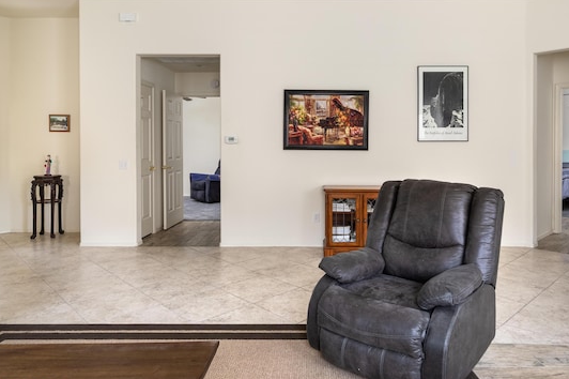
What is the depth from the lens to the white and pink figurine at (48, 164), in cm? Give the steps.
Opposite edges: (48, 154), (47, 175)
Actual size across the view ≈ 31.1 cm
Apparent size = √((48 − 47)² + (175 − 154)²) = 21 px
Focal length ≈ 420 px
Distance from the camera = focal length × actual size ÷ apparent size = 420 × 31.1 ÷ 21 = 622.0 cm
